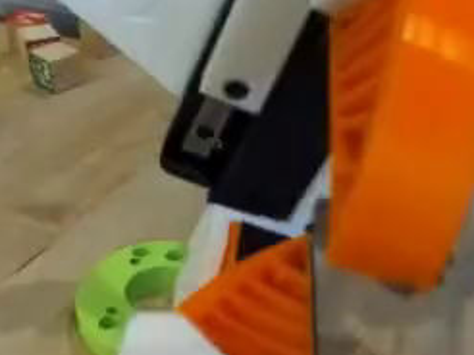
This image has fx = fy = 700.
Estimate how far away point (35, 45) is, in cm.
59.1
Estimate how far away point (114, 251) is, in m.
0.40
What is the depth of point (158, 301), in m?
0.39
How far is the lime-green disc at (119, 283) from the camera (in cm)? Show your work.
Real size ≈ 3.5 cm
Opposite edges: (97, 264), (145, 306)
Apparent size = √((145 − 97)² + (306 − 264)²) = 64 px
Depth = focal length × real size / apparent size = 700 × 3.5 / 64 = 38.3 cm
